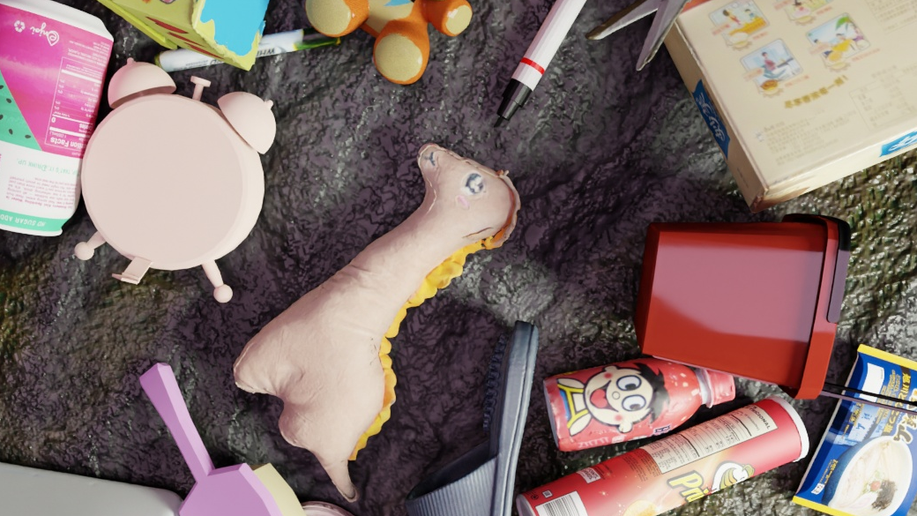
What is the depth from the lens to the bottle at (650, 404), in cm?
62.1
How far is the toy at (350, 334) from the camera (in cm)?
63.3
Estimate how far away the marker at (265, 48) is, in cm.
62.6
